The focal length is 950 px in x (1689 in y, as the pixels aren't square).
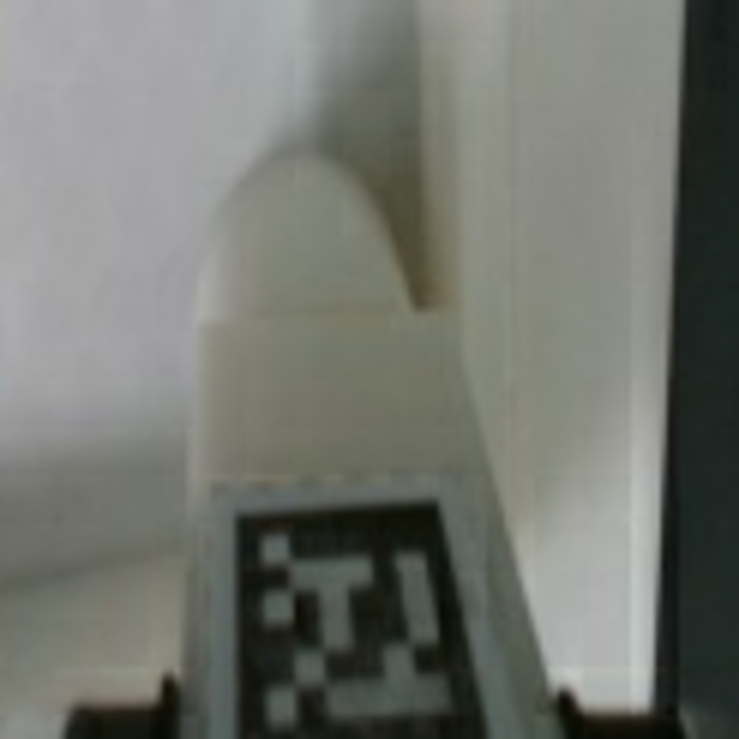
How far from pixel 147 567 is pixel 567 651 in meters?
0.064

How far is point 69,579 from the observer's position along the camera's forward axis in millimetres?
148

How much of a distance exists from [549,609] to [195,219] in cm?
5.9

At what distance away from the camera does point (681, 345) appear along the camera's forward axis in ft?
0.525

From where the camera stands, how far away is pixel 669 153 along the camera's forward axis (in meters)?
0.120

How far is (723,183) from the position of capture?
0.505ft

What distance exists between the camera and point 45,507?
0.475ft

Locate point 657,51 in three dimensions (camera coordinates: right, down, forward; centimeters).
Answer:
(3.5, -2.2, 11.7)

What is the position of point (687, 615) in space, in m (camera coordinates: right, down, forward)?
(0.056, 0.024, 0.174)

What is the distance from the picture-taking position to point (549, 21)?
0.373 ft

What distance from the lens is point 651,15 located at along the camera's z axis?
115mm

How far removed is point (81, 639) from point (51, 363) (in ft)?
0.079

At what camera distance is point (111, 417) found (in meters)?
0.143

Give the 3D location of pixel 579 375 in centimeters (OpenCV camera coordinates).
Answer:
(2.7, 0.0, 12.6)

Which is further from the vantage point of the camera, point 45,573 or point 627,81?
point 45,573

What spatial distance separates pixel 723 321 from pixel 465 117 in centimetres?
6.4

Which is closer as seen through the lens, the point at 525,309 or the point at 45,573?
the point at 525,309

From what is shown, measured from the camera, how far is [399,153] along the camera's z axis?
141mm

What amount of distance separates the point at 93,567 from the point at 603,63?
8.8 centimetres
